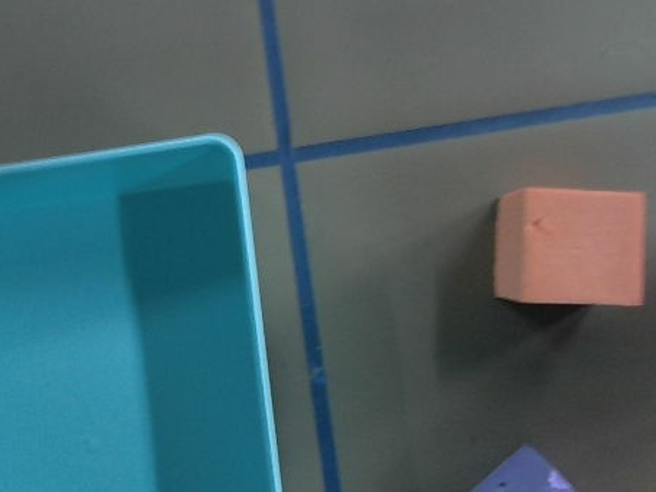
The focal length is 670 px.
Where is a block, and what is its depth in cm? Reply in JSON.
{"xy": [569, 243], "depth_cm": 36.4}
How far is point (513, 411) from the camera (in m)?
0.41
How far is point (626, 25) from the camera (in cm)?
43.2
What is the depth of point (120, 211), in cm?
43.1
